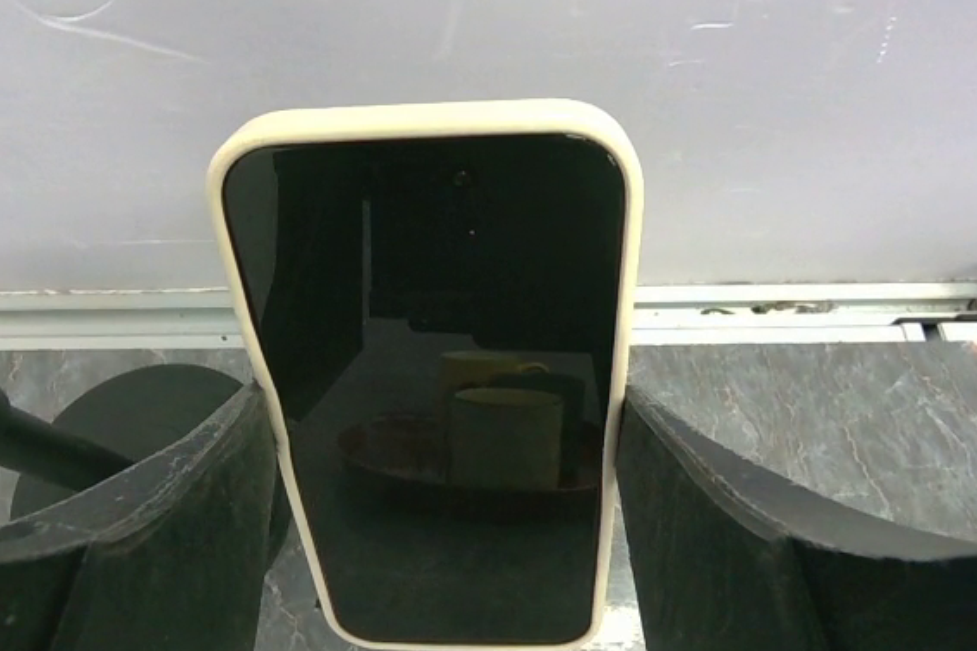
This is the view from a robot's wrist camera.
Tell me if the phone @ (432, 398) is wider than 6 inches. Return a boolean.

false

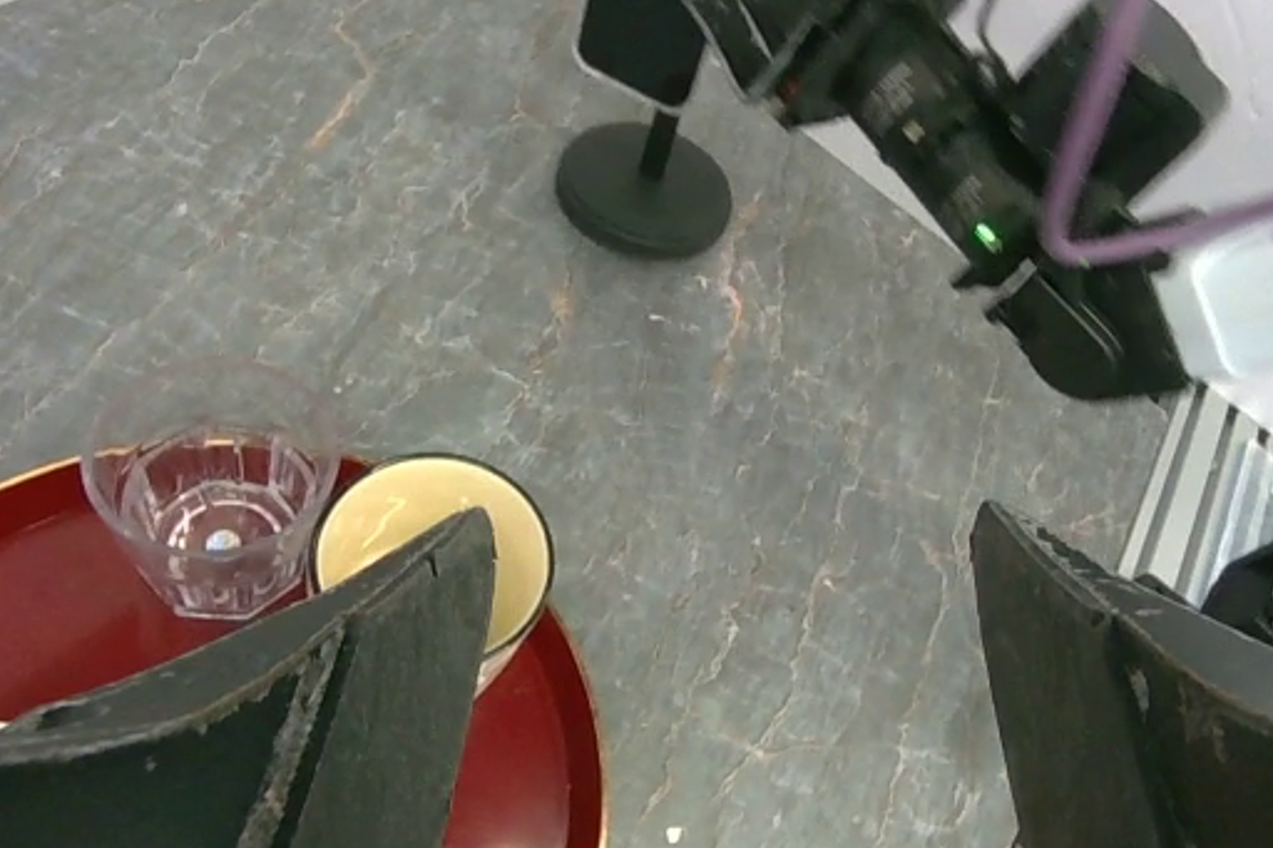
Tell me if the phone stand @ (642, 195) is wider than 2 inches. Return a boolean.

true

